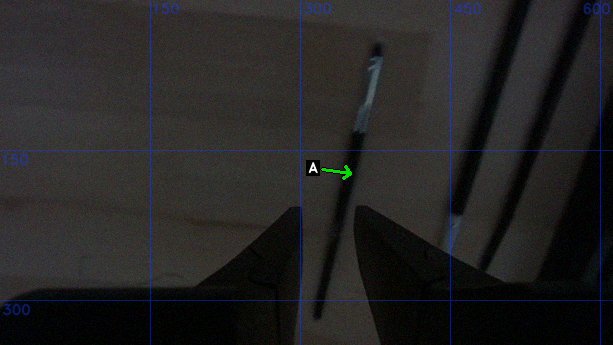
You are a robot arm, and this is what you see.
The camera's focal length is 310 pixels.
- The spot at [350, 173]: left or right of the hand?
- right
